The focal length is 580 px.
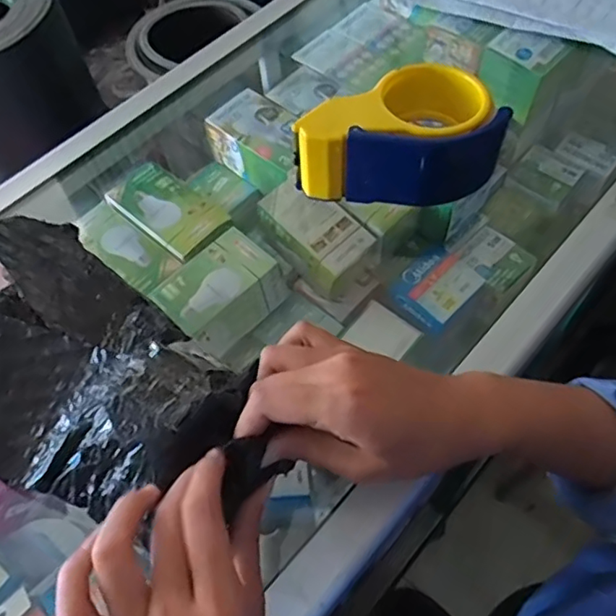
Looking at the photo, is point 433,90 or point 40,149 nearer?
point 433,90

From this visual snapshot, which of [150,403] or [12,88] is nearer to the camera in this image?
[150,403]

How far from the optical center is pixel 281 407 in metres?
0.260

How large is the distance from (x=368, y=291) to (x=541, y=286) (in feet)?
0.538

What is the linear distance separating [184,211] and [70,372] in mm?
249

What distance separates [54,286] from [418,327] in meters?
0.312

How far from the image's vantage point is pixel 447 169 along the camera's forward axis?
39.1cm

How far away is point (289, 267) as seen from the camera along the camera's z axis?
55.2 centimetres

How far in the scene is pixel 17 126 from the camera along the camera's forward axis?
2.643ft

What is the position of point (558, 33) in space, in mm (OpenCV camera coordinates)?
(223, -245, 515)

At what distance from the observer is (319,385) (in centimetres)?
26.6

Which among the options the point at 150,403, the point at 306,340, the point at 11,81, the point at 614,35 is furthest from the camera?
the point at 11,81

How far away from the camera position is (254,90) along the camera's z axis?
612 mm

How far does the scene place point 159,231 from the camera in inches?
20.20

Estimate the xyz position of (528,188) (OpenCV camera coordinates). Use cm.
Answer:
(22.8, -12.4, 59.7)

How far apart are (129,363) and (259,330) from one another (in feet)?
0.769

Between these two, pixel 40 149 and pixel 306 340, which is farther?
pixel 40 149

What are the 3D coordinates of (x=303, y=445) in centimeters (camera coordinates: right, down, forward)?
(-0.2, 6.6, 27.8)

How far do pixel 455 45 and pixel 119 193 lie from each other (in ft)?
1.141

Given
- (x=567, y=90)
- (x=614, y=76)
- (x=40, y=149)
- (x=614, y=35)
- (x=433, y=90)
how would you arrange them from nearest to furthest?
(x=433, y=90), (x=614, y=35), (x=567, y=90), (x=614, y=76), (x=40, y=149)

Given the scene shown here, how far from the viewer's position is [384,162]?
392 mm

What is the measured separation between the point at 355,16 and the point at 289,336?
1.630 ft

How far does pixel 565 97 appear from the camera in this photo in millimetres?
586
